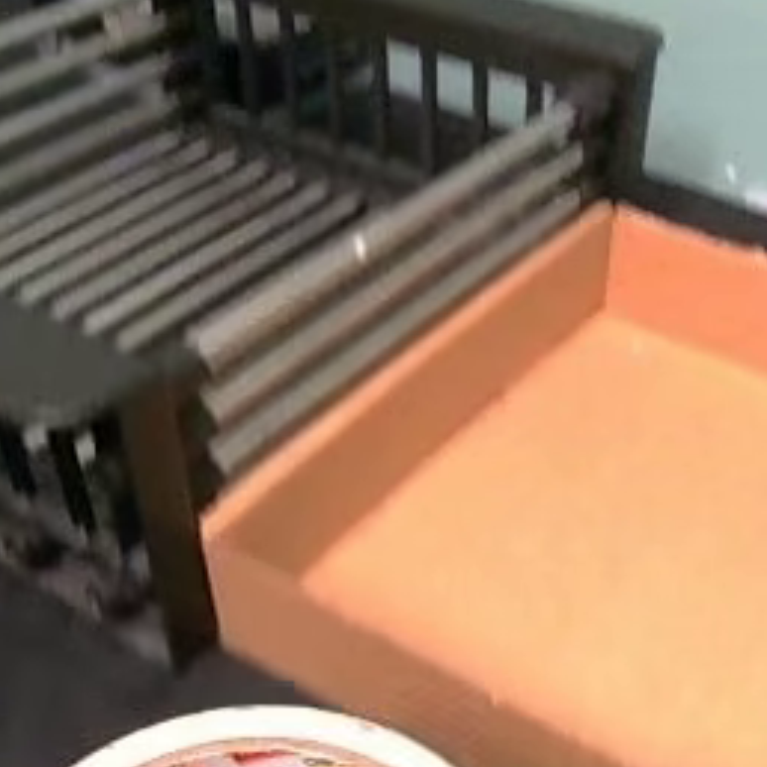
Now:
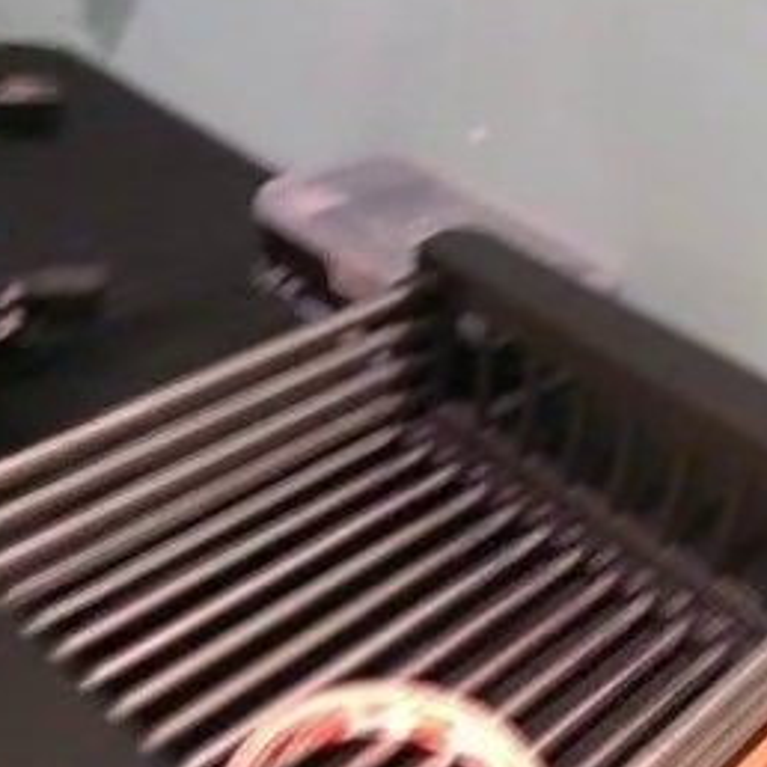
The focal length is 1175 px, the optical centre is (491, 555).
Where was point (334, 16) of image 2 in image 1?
out of view
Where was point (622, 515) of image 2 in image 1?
[392, 160]
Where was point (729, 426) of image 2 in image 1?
[454, 22]
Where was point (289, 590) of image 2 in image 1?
[84, 261]
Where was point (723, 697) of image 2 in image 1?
[448, 188]
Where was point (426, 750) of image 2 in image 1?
hidden
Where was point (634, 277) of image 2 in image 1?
out of view
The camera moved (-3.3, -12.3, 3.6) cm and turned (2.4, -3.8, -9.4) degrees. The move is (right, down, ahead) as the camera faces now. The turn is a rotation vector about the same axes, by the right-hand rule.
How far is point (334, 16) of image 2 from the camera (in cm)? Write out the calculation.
In image 1: out of view, so can't triangulate
Depth ≈ 58.5 cm
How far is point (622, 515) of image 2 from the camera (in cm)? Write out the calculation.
In image 1: (392, 160)
Lens distortion: small
Without the rotation = (392, 160) rotated by (-2.4, 3.8, 9.4) degrees = (531, 210)
Parallax in y = 210 − 515 = -305 px
Pixels from centre = 210 − 555 = -345 px
Depth = (focal length × move down − pixels from centre × move ahead) ÷ parallax = (1175 × (-12.3) − (-345) × 3.6) ÷ (-305) = (-14452.5 − (-1242)) ÷ (-305) = -13210.5 ÷ (-305) = 43.3 cm
